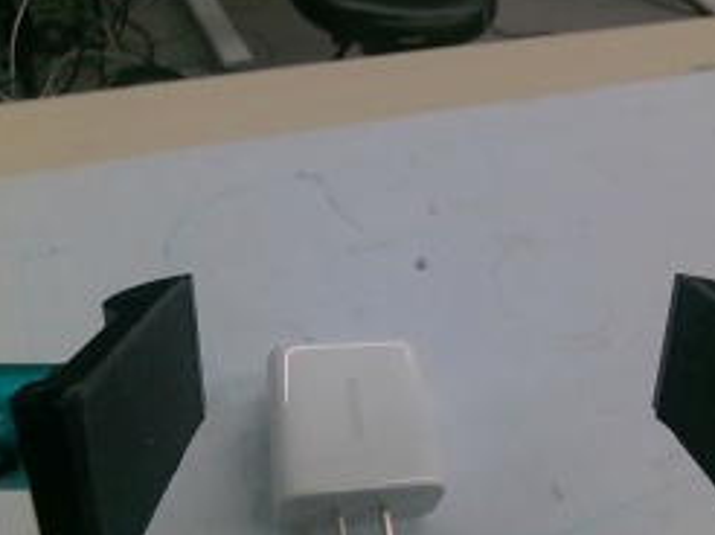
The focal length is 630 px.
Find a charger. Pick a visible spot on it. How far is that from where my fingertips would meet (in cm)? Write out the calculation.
Where the fingertips would meet: at (429, 350), depth ≈ 11.4 cm
Charger: at (356, 452), depth ≈ 17.2 cm
Ahead = object depth − fingertip depth = 17.2 − 11.4 = 5.8 cm
Right of the fingertips ≈ -1.5 cm
Down from the fingertips ≈ 3.2 cm
Total distance = √(ahead² + right² + down²) = √(5.8² + (-1.5)² + 3.2²) = 6.8 cm
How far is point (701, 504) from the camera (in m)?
0.206
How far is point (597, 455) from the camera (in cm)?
21.2
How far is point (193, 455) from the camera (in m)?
0.193
